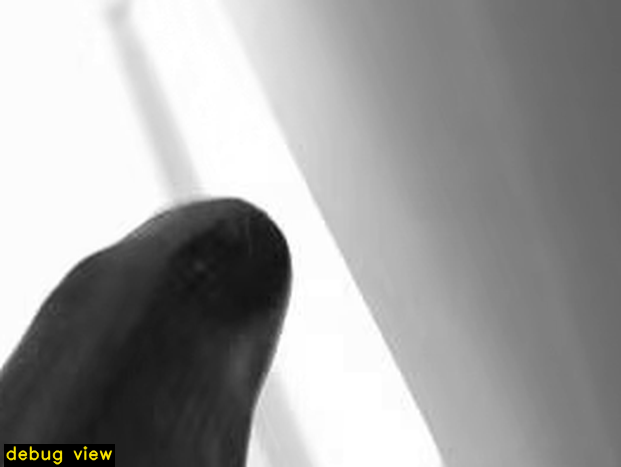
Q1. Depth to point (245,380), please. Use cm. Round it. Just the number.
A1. 9

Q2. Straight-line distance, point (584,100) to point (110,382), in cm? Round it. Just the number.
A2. 4

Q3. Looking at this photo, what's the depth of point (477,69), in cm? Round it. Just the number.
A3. 6

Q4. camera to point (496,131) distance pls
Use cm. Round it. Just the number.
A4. 6

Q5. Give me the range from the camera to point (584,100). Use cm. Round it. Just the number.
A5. 6

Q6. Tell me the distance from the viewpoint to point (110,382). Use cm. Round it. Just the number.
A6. 7

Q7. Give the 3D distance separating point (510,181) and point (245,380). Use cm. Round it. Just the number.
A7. 3

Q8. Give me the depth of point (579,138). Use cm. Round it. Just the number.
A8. 6

